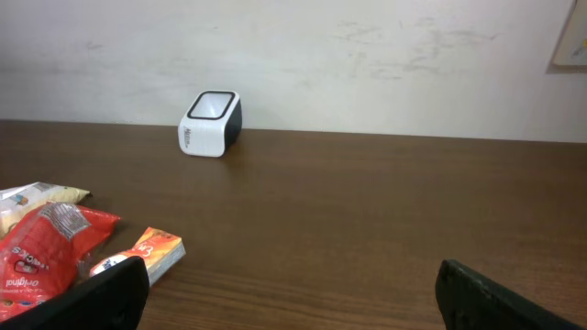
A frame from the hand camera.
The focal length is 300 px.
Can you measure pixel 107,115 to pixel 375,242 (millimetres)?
676 mm.
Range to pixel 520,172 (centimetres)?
46.8 cm.
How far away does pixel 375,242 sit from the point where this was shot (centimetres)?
34.0 cm.
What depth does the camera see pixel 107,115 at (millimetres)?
703 mm.
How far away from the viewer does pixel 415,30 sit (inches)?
20.3 in.
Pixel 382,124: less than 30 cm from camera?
No.
